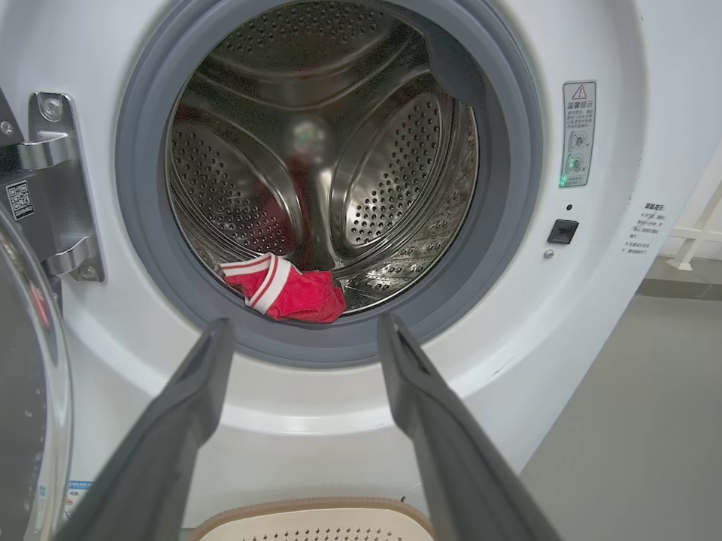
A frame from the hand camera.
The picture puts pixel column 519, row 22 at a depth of 9.2 inches.
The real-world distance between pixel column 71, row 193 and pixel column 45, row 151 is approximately 1.3 inches.
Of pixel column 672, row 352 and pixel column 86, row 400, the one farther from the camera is pixel column 672, row 352.
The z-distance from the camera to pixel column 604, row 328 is 14.6 inches.
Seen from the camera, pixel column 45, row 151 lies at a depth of 7.4 inches.
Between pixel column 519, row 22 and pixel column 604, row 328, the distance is 11.1 inches.
